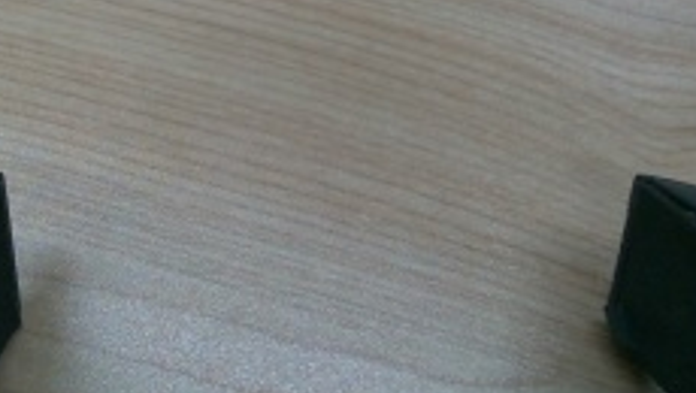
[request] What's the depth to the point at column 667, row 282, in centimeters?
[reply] That's 8.2 cm.
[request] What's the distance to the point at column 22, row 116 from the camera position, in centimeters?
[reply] The point at column 22, row 116 sits about 10.7 cm away.
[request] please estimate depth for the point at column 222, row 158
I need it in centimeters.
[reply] It's about 10.9 cm away.
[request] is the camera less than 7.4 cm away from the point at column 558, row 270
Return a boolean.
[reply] False
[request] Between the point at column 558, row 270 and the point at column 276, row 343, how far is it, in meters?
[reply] Close to 0.045 m.
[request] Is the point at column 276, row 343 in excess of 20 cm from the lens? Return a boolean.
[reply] False
